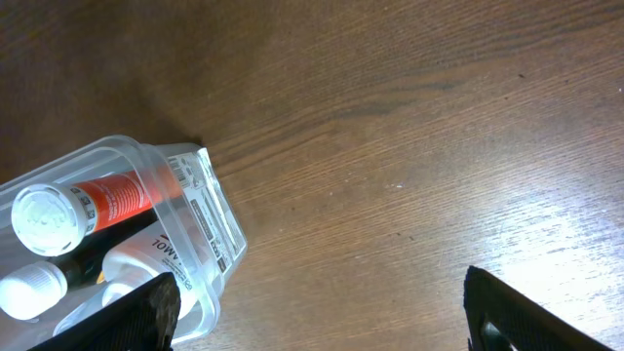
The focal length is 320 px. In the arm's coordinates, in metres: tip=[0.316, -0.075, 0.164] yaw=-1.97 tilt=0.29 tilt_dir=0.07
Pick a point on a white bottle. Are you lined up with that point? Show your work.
White bottle: pixel (143, 257)
Where the gripper would land: (338, 181)
Offset right in the image ≈ -0.114 m
Offset up in the image ≈ -0.034 m
Image right, in the arm's axes = (cos(yaw), sin(yaw)) = (cos(-1.97), sin(-1.97)) = (-0.389, -0.921)
Image up, in the arm's axes = (-sin(yaw), cos(yaw)) = (0.921, -0.389)
Move = offset right × image right + offset up × image up = -0.114 × (-0.389, -0.921) + (-0.034) × (0.921, -0.389) = (0.013, 0.118) m
New position = tip + move = (0.316, -0.075) + (0.013, 0.118) = (0.329, 0.043) m
Distance to move = √(0.013² + 0.118²) = 0.119 m
Lined up (within 0.02 m)? 0.119 ≥ 0.02, so no
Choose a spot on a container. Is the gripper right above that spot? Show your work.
Container: pixel (198, 222)
Where the gripper would land: (338, 181)
Offset right in the image ≈ -0.090 m
Offset up in the image ≈ -0.018 m
Image right, in the arm's axes = (cos(yaw), sin(yaw)) = (cos(-1.97), sin(-1.97)) = (-0.389, -0.921)
Image up, in the arm's axes = (-sin(yaw), cos(yaw)) = (0.921, -0.389)
Move = offset right × image right + offset up × image up = -0.090 × (-0.389, -0.921) + (-0.018) × (0.921, -0.389) = (0.018, 0.090) m
New position = tip + move = (0.316, -0.075) + (0.018, 0.090) = (0.334, 0.015) m
Distance to move = √(0.018² + 0.090²) = 0.092 m
Lined up (within 0.02 m)? 0.092 ≥ 0.02, so no
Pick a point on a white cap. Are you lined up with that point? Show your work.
White cap: pixel (33, 288)
Where the gripper would land: (338, 181)
Offset right in the image ≈ -0.173 m
Offset up in the image ≈ -0.049 m
Image right, in the arm's axes = (cos(yaw), sin(yaw)) = (cos(-1.97), sin(-1.97)) = (-0.389, -0.921)
Image up, in the arm's axes = (-sin(yaw), cos(yaw)) = (0.921, -0.389)
Move = offset right × image right + offset up × image up = -0.173 × (-0.389, -0.921) + (-0.049) × (0.921, -0.389) = (0.022, 0.178) m
New position = tip + move = (0.316, -0.075) + (0.022, 0.178) = (0.338, 0.103) m
Distance to move = √(0.022² + 0.178²) = 0.179 m
Lined up (within 0.02 m)? 0.179 ≥ 0.02, so no
